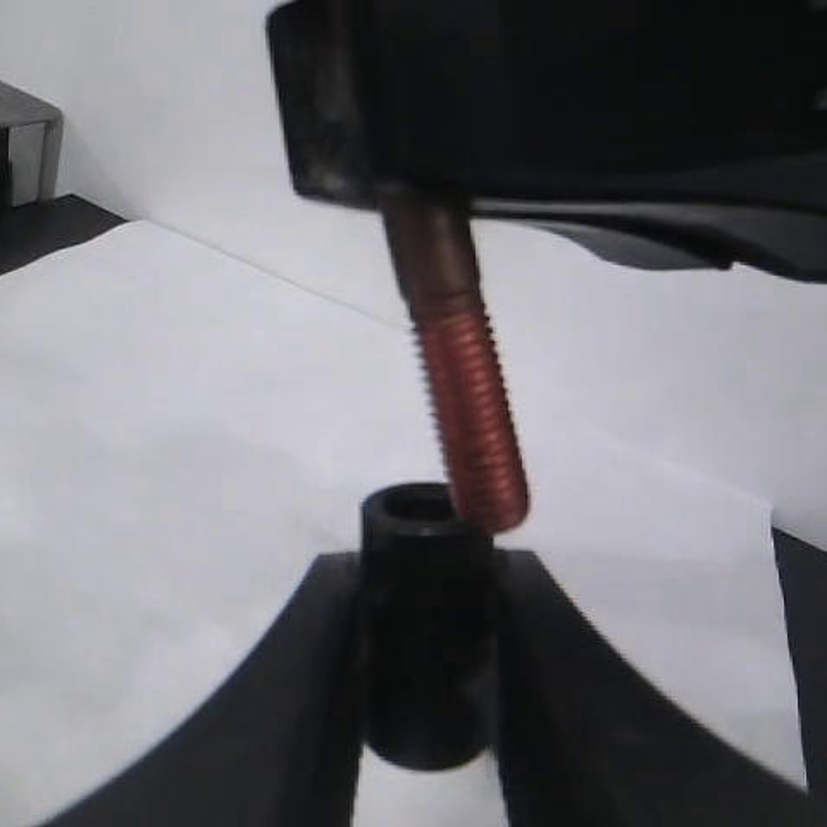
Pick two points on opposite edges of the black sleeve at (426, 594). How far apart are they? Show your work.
True span ≈ 3.7 cm
Edge pixels: (426, 483), (426, 771)
Span in pixels = 771 - 483 = 288 px
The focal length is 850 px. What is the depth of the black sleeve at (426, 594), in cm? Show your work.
Distance from the camera = focal length × true span / span in pixels = 850 × 3.7 / 288 = 10.9 cm
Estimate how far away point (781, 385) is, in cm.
60.0
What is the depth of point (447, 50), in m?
0.09
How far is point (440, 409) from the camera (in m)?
0.10
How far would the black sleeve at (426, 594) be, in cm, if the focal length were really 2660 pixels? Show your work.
Distance from the camera = focal length × true span / span in pixels = 2660 × 3.7 / 288 = 34.2 cm
